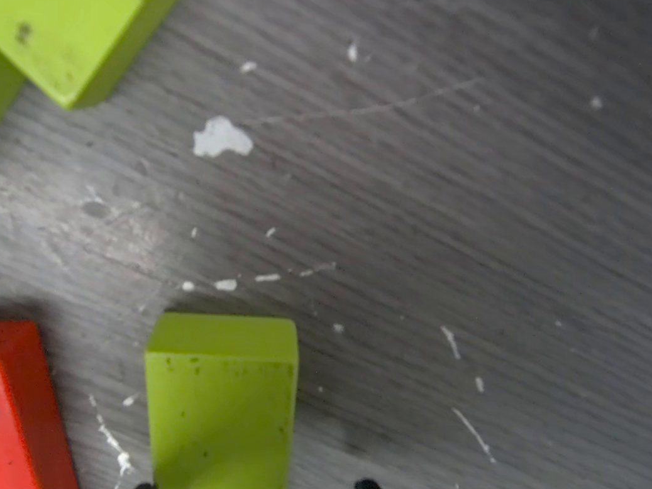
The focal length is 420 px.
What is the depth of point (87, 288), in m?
0.089
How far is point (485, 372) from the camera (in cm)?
9.3
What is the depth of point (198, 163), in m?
0.079
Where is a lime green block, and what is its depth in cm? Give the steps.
Pixel: (221, 434)
Endpoints: (150, 442), (291, 449)
Apparent size = √((291 − 150)² + (449 − 442)²) = 141 px
True size ≈ 2.9 cm
Distance from the camera = focal length × true size ÷ apparent size = 420 × 2.9 ÷ 141 = 8.6 cm
